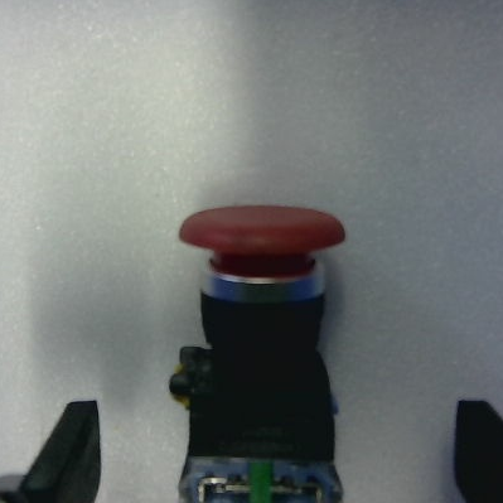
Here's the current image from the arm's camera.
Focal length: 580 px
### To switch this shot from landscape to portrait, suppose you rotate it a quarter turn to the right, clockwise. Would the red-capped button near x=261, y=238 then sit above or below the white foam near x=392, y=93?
Above.

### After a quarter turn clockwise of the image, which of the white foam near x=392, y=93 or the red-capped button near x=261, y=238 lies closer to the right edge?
The white foam.

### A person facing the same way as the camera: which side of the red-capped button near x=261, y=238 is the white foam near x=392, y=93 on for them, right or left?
Right.

